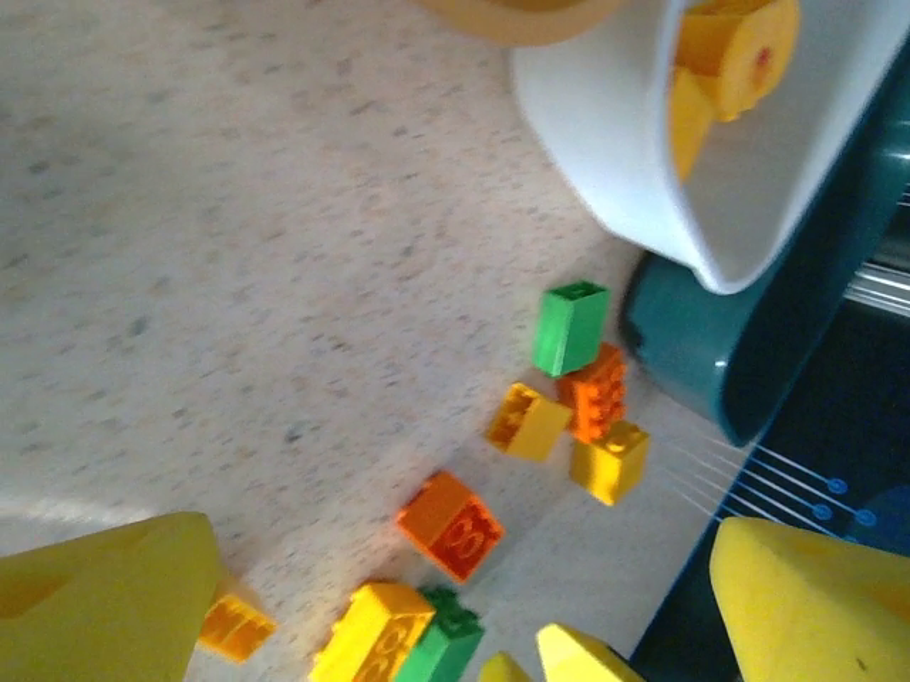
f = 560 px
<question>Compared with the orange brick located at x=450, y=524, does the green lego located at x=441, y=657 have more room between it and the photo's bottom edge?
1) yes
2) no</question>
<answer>2) no</answer>
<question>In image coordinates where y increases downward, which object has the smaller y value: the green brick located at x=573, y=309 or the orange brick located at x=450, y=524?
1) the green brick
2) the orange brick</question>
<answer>1) the green brick</answer>
